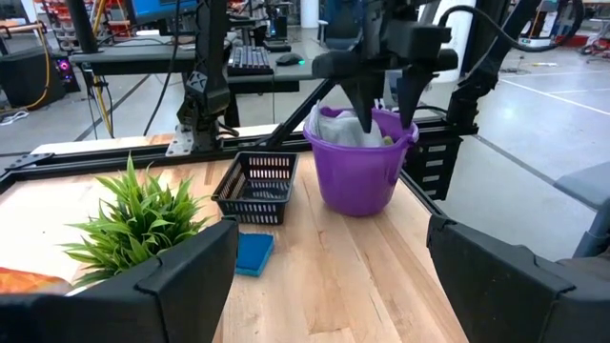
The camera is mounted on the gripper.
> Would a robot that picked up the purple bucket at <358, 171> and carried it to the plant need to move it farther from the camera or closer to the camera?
closer
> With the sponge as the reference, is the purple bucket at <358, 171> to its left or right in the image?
right
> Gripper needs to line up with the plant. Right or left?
left
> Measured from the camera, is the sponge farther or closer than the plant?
farther
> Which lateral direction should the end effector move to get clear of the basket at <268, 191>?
right
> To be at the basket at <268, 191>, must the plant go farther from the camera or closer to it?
farther
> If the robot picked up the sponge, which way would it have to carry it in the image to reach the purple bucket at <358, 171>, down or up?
up
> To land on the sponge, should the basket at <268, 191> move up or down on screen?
down
